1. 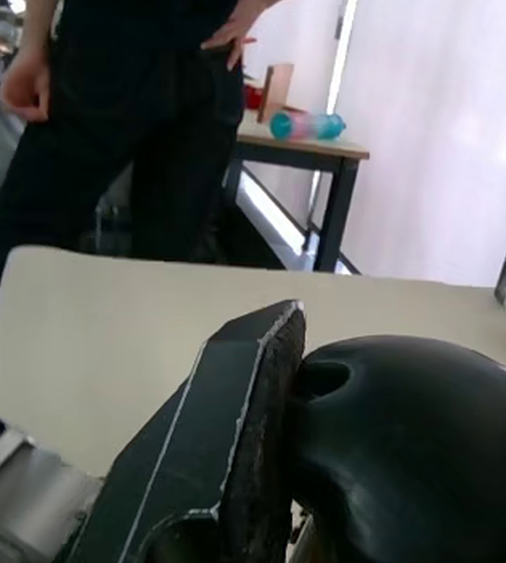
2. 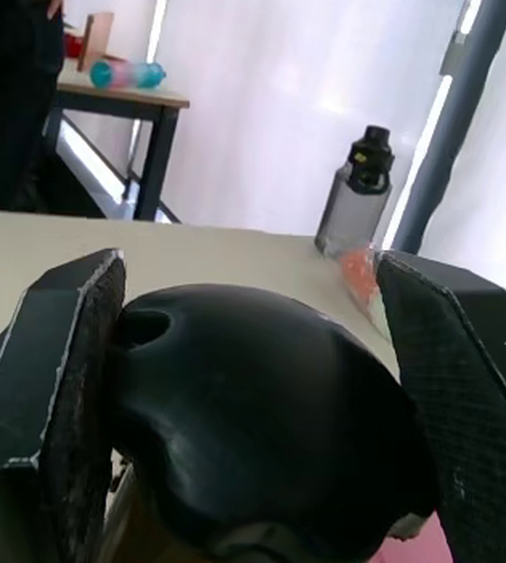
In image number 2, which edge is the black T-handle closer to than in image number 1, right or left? left
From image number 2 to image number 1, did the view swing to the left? yes
